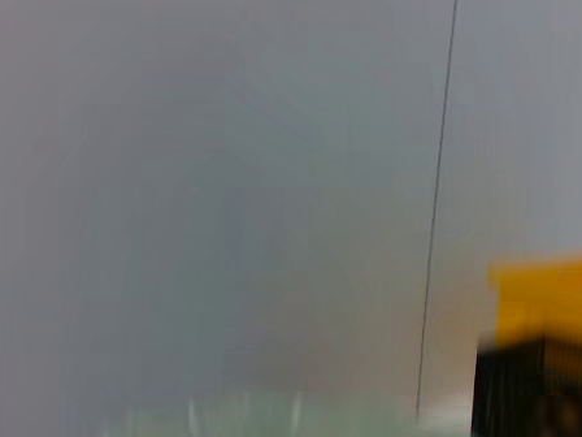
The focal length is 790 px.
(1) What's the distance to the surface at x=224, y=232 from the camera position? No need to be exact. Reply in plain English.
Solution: Its depth is about 19 inches.
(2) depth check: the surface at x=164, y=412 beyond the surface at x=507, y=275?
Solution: No.
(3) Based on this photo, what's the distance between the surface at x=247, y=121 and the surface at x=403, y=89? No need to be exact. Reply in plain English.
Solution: I get 5 inches.
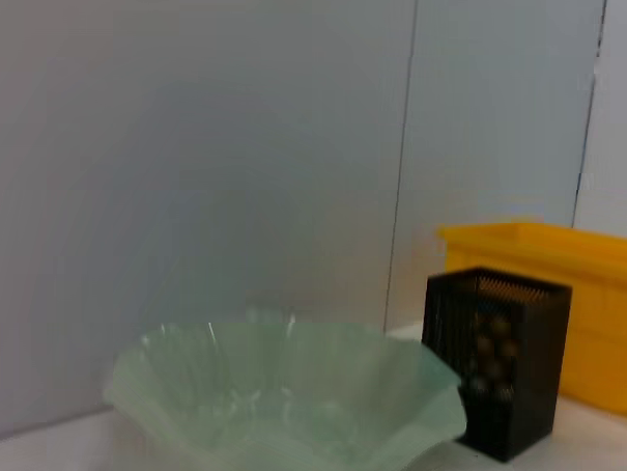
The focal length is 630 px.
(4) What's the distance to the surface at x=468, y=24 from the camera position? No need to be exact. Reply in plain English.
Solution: Its depth is about 26 inches.
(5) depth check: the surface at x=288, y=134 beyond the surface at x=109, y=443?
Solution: Yes.
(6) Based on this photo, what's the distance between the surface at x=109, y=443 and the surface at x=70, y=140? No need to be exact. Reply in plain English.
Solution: I get 8 inches.
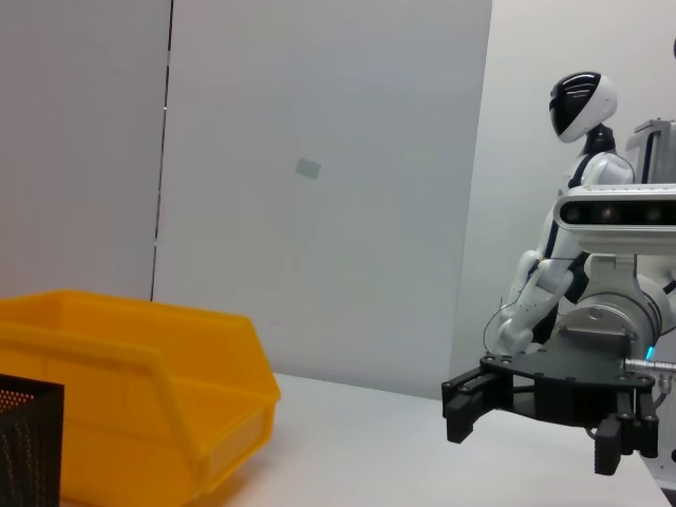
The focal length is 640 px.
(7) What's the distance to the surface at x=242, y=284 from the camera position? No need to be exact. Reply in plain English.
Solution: Its depth is about 33 inches.
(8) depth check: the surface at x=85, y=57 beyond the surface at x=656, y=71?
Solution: No.
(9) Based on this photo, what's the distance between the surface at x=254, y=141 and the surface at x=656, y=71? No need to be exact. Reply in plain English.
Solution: I get 81 inches.
